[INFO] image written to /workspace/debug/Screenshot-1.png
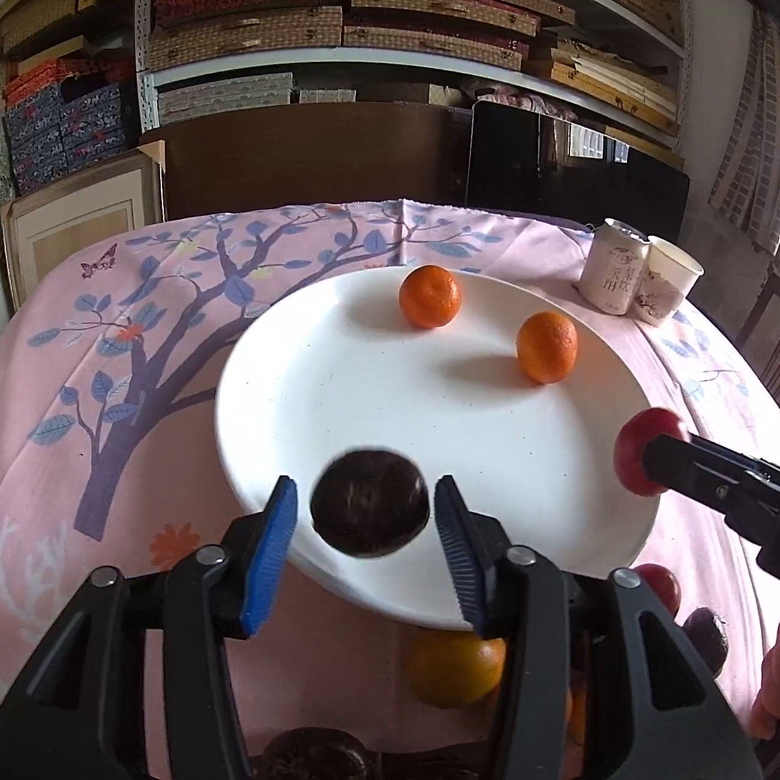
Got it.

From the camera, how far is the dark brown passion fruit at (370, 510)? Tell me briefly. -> Depth: 10.9 cm.
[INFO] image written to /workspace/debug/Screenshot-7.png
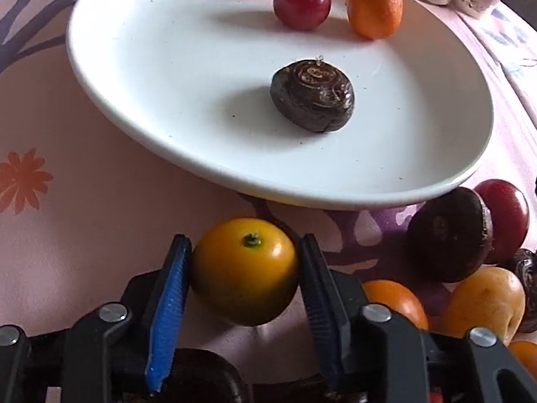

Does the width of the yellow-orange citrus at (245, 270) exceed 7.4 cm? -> No
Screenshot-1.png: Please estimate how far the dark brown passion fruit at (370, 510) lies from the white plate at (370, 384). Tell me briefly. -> About 12.3 cm.
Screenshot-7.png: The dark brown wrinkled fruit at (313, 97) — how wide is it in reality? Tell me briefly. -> Around 4.2 cm, I'd say.
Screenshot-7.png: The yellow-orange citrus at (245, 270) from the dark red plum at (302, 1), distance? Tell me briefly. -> Just about 17.7 cm.
